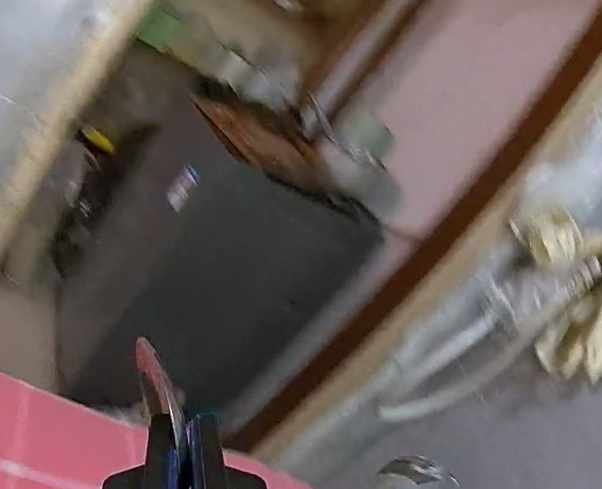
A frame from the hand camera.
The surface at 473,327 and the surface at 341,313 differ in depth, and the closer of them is the surface at 473,327.
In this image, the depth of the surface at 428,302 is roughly 93.7 cm.
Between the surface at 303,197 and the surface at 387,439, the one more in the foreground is the surface at 387,439.
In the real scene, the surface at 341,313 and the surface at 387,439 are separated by 40.3 cm, point to point.
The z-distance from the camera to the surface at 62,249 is 157.9 cm.
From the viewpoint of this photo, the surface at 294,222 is 119.1 cm away.
